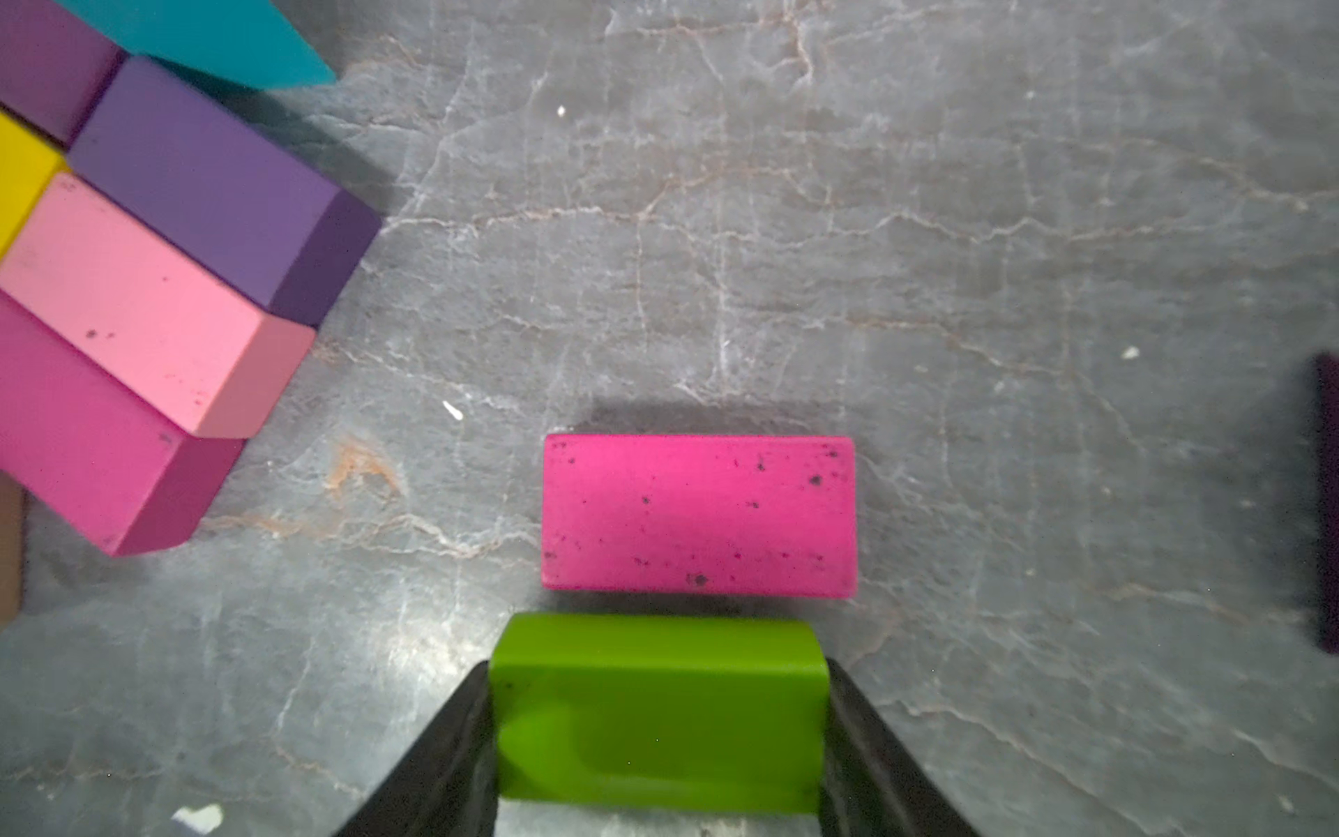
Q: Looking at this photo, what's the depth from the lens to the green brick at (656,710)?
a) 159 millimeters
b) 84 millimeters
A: b) 84 millimeters
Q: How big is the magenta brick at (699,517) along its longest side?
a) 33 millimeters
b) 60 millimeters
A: b) 60 millimeters
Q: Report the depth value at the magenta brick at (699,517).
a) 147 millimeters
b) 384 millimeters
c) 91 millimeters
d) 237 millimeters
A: c) 91 millimeters
